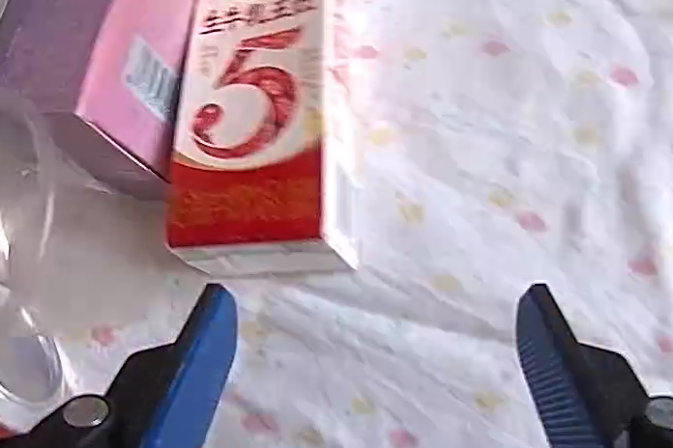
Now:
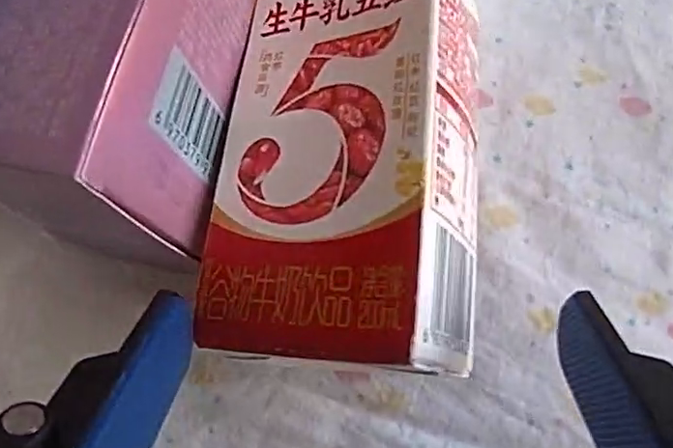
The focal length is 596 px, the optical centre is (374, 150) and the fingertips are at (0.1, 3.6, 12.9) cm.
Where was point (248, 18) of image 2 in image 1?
[190, 17]
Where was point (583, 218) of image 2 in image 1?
[446, 136]
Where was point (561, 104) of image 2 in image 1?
[432, 51]
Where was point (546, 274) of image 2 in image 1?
[415, 178]
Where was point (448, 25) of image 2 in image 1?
[336, 28]
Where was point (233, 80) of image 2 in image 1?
[185, 54]
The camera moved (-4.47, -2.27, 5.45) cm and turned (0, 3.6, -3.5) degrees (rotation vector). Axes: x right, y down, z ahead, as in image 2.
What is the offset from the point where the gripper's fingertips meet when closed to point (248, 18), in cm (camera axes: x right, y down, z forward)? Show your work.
Same point in image 1: (190, 17)
Lens distortion: too large to triangulate
Estimated depth ≈ 14.1 cm
Right of the camera = (x − centre x) × depth ÷ focal length = (248 − 374) × 14.1 ÷ 596 = -3.0 cm
Down from the camera = (y − centre y) × depth ÷ focal length = (18 − 150) × 14.1 ÷ 596 = -3.1 cm
From the fingertips = (right, down, depth) − fingertips = (-3.0, -3.1, 14.1) − (0.1, 3.6, 12.9) = (-3.1, -6.7, 1.2) cm
If I closed now, would that point be between the fingertips? no
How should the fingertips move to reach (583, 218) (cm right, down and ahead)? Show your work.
Same point in image 1: (446, 136)
Lens distortion: small
With the camera's turn undone = (446, 136) rotated by (0, -3.6, 3.5) degrees = (409, 139)
Disparity in x = 409 − 583 = -174 px
Pixels from centre = 409 − 374 = 35 px
Depth = (focal length × move right − pixels from centre × move ahead) ÷ disparity = (596 × (-4.47) − 35 × 5.45) ÷ (-174) = (-2664.12 − 190.75) ÷ (-174) = -2854.87 ÷ (-174) = 16.4 cm
Right of the camera ≈ 6.0 cm
Down from the camera ≈ 2.0 cm
From the fingertips = (right, down, depth) − fingertips = (6.0, 2.0, 16.4) − (0.1, 3.6, 12.9) = (5.9, -1.6, 3.5) cm
If I closed now, would that point be between the fingertips? no
